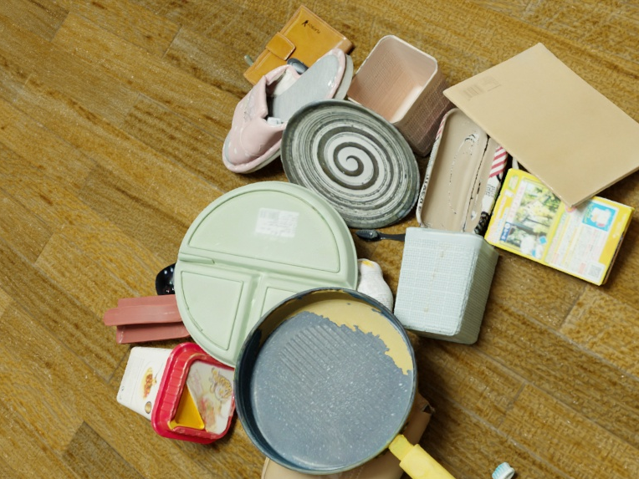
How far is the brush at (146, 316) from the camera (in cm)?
102.0
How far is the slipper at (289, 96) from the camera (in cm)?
97.2
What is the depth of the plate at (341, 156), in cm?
91.8
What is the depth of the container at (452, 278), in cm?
86.0
